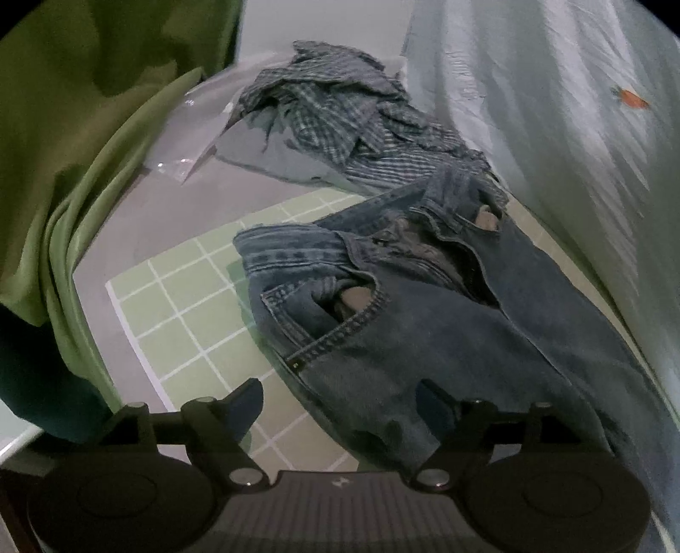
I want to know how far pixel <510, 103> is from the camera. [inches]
About 15.9 inches.
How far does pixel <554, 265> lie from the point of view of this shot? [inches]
The camera is 14.5 inches from pixel <554, 265>.
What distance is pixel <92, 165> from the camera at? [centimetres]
20.5 centimetres.
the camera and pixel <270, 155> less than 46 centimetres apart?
Yes
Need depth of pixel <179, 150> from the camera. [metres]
Somewhere near 0.286 metres.
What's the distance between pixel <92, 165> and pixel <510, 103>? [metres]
Around 0.607 metres.
